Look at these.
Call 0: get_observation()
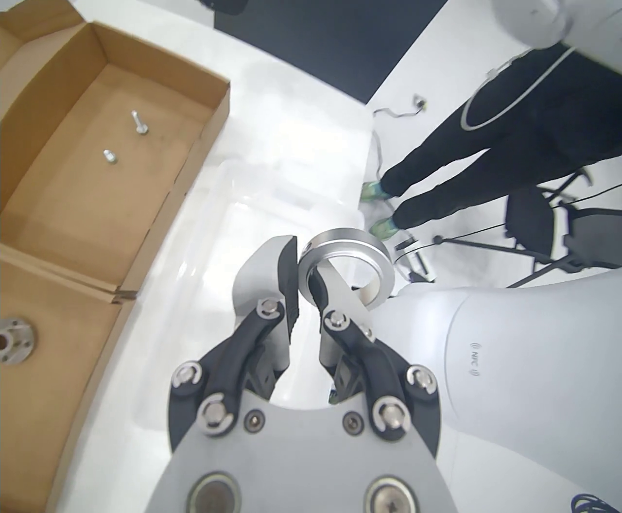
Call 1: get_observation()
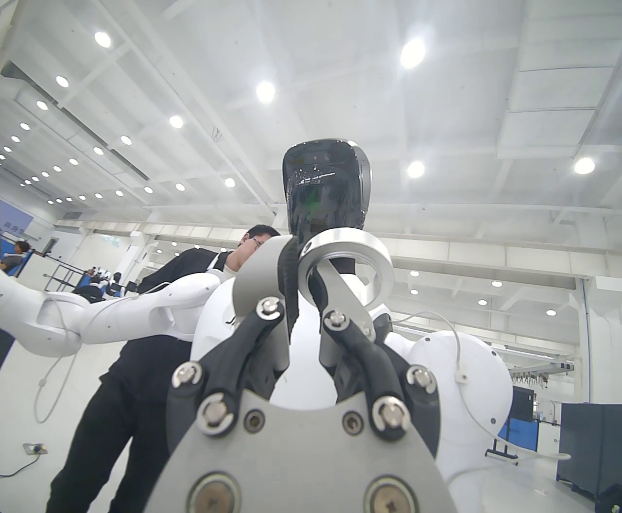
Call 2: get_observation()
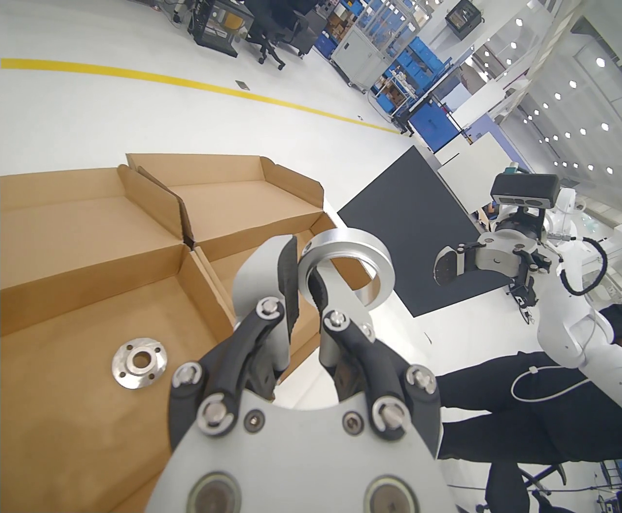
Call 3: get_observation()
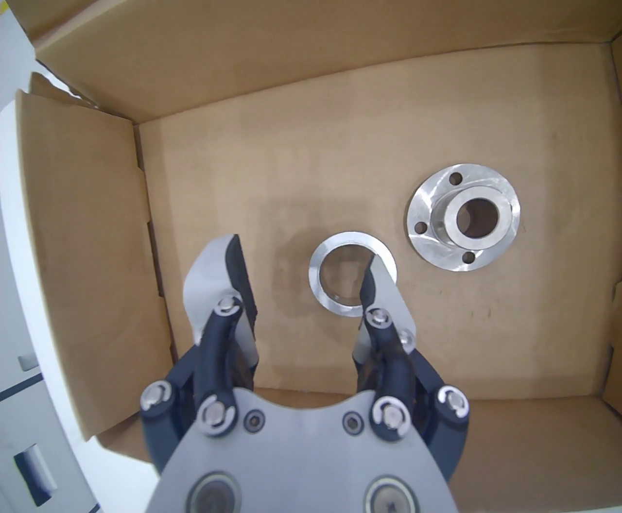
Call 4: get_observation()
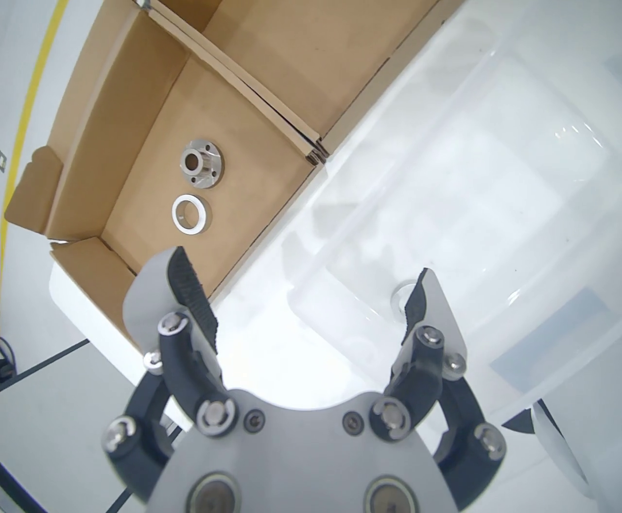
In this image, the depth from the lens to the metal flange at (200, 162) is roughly 0.253m.
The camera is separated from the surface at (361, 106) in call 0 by 0.486m.
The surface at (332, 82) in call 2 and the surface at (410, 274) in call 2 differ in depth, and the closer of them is the surface at (410, 274) in call 2.
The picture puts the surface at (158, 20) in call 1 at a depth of 2.620m.
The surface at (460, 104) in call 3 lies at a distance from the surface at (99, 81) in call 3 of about 0.205m.
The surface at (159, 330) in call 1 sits 0.480m from the camera.
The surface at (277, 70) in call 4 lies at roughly 0.233m from the camera.
